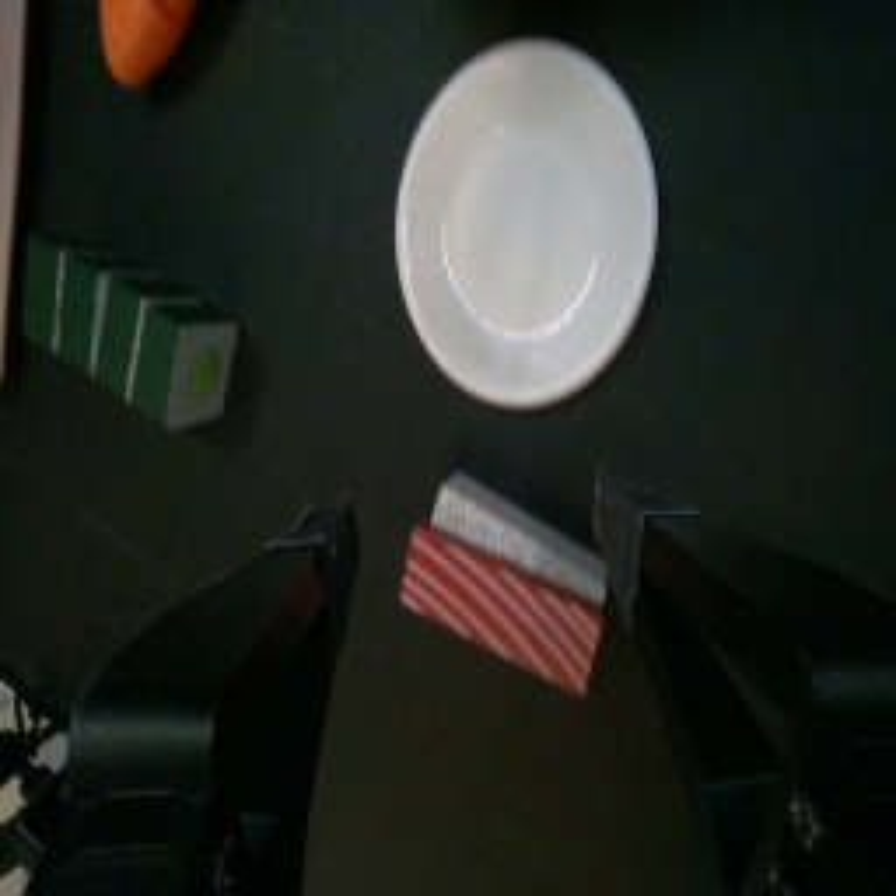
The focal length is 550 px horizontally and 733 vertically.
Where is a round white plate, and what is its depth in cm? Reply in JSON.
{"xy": [530, 222], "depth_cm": 19.9}
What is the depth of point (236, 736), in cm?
7.6
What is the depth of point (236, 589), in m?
0.097
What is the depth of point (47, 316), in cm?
24.7
